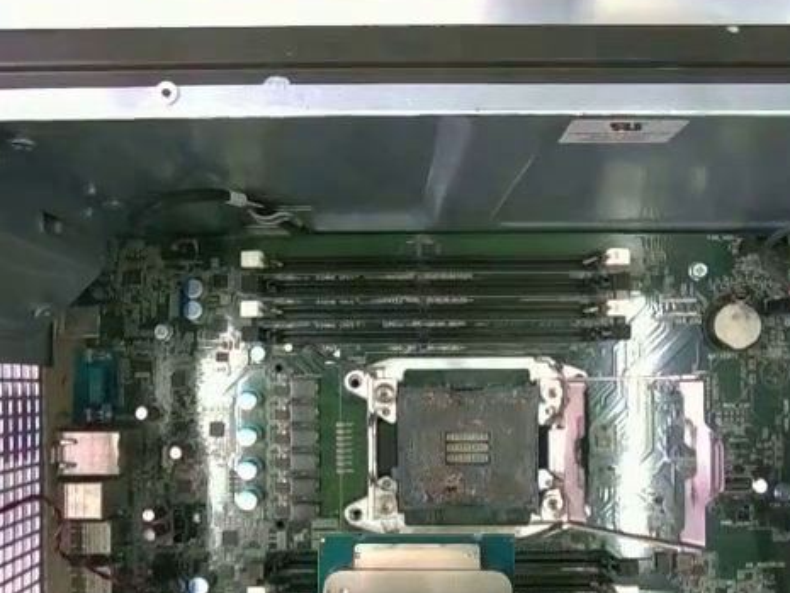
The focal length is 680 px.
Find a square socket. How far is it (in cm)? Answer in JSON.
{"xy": [464, 449], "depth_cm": 28.4}
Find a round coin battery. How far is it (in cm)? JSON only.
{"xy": [733, 325], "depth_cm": 28.1}
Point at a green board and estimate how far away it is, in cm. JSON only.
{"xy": [175, 459], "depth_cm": 28.7}
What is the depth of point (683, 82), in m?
0.139
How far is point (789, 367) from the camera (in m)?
0.287
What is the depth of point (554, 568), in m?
0.283
